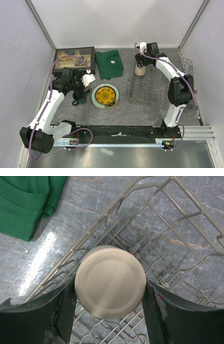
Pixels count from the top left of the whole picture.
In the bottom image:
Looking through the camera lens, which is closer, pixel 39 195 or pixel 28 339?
pixel 28 339

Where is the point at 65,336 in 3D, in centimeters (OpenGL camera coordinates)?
(-3.8, -6.3, -11.3)

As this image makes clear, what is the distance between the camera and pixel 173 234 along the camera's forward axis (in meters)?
0.270

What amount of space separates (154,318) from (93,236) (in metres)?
0.182

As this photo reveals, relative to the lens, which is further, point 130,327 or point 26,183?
point 130,327

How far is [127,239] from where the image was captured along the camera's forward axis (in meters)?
0.264

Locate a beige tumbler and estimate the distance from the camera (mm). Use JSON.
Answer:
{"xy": [110, 281], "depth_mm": 117}

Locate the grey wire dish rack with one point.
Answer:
[168, 225]

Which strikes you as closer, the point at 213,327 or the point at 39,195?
the point at 213,327

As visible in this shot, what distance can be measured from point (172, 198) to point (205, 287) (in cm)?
19.6

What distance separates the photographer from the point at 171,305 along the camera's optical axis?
0.090 metres

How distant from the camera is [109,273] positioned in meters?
0.117

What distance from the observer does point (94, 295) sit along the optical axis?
11.8cm

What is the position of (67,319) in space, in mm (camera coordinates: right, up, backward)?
(-38, -50, -115)

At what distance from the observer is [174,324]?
8.7cm

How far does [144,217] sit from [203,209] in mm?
121

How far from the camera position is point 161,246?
27.1 centimetres

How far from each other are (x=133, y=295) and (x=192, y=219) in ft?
0.765

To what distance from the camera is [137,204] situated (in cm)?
25.8
